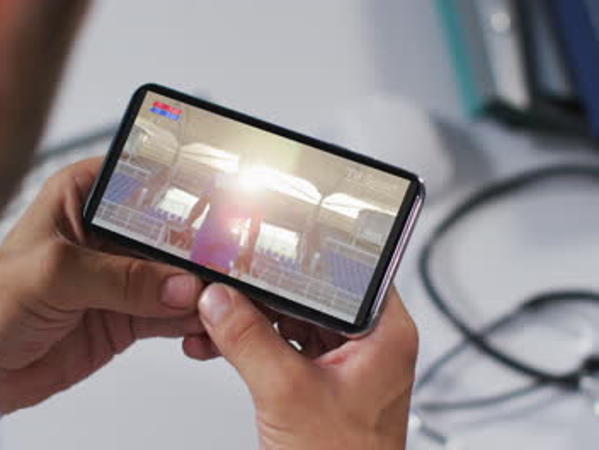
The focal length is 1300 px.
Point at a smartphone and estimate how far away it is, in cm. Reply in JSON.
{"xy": [254, 208], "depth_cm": 60.2}
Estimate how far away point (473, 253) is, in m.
0.75
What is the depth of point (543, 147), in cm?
79.5
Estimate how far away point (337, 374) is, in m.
0.58
